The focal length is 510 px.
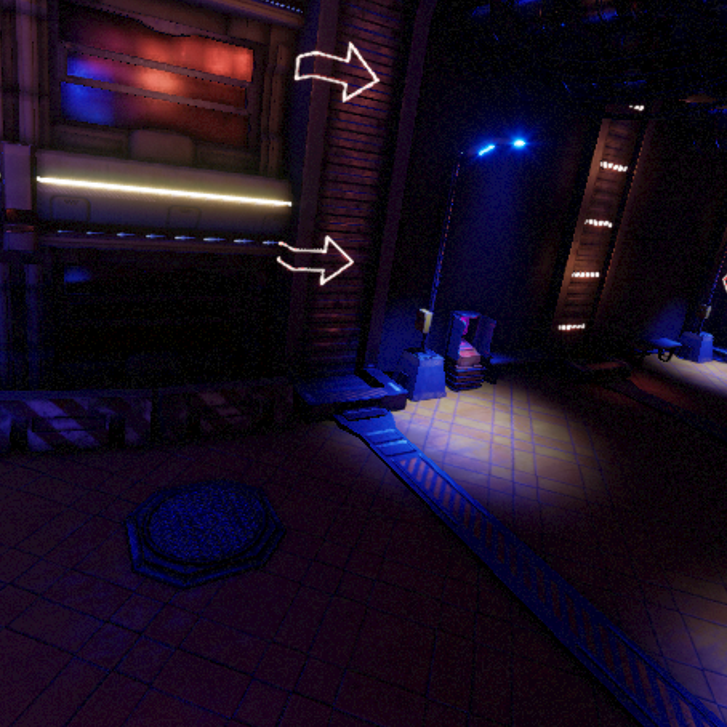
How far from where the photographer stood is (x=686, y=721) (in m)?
5.81

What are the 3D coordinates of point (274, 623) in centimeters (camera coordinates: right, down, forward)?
(-102, 296, 631)

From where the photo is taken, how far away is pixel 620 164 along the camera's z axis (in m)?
14.9

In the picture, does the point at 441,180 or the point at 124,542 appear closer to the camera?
the point at 124,542

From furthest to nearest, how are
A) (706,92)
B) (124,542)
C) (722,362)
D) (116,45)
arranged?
(722,362), (116,45), (706,92), (124,542)

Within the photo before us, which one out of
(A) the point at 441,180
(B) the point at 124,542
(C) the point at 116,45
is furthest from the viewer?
(A) the point at 441,180

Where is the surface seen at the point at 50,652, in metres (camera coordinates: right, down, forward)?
(-3.19, 2.90, 5.64)

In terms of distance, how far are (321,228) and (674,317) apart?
16.1 meters

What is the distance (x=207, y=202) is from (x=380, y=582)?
7347 mm

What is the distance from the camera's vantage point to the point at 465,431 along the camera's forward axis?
11.4m

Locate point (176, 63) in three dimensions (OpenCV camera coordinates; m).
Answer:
(-3.68, -5.96, 9.61)

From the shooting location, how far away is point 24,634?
5.78 meters

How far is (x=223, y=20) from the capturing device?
954 cm

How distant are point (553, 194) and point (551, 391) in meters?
5.63

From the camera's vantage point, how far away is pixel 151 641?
5.90m

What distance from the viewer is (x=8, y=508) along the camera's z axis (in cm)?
741

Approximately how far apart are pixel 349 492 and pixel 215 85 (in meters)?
8.46

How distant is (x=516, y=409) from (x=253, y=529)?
7652mm

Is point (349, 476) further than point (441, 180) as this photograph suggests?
No

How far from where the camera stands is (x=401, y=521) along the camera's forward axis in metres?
8.30

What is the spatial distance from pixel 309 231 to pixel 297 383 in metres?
3.33

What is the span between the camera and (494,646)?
644 centimetres
